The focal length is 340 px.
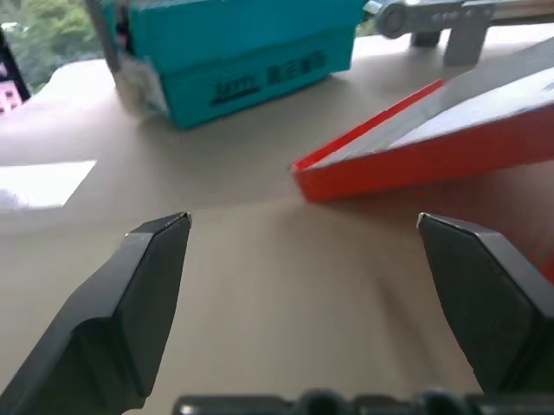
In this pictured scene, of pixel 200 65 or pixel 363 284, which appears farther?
pixel 200 65

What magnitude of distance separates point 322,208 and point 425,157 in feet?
0.26

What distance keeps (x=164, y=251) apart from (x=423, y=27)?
1.413 ft

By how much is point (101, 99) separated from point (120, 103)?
3.9 cm

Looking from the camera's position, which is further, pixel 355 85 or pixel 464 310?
pixel 355 85

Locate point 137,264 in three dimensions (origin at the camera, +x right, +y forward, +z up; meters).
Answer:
(-0.028, 0.068, -0.011)

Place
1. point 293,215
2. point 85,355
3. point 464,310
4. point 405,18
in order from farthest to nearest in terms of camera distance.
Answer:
point 405,18
point 293,215
point 464,310
point 85,355

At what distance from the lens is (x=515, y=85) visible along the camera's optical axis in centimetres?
21.9

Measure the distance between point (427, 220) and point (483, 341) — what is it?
0.124 ft

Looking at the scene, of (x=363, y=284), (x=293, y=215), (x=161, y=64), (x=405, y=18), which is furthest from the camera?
(x=405, y=18)

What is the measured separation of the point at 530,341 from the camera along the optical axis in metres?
0.06

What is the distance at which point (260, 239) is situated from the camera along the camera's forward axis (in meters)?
0.20

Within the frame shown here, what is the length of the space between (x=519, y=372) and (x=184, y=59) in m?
0.30

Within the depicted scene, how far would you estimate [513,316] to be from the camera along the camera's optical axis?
2.54 inches

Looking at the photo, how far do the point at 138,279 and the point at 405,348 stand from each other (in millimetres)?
114

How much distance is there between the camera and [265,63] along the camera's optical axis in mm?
335

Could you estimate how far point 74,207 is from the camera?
0.24 m

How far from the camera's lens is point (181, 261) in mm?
97

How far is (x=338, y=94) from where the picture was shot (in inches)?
14.93

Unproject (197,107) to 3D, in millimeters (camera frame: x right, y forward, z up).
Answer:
(-74, 322, 96)

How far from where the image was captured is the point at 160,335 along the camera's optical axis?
7.8 centimetres

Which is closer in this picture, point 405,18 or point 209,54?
point 209,54

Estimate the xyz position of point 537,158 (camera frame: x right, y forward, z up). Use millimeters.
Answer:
(101, 130, 20)
